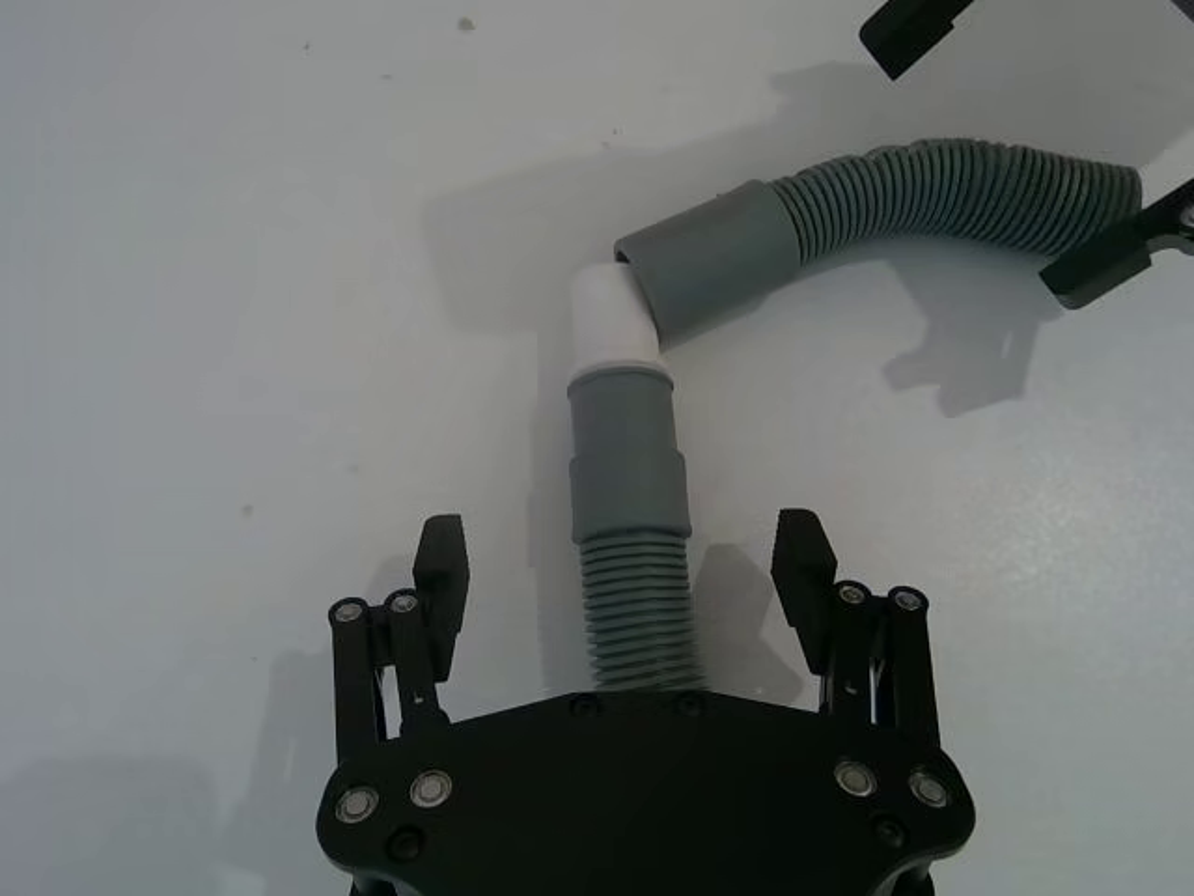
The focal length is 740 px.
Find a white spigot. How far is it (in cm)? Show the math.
Location: (614, 314)
Edge pixels: (571, 324), (650, 314)
Apparent size = sqrt((650 - 571)**2 + (324 - 314)**2) = 80 px
Real size ~ 1.6 cm
Depth = focal length * real size / apparent size = 740 * 1.6 / 80 = 14.8 cm
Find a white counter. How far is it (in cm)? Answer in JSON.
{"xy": [226, 280], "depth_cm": 15.5}
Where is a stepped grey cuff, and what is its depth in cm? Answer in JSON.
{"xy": [625, 450], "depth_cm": 12.8}
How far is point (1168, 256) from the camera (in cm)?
18.5
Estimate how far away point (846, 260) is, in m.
0.17
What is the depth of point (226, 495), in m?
0.14
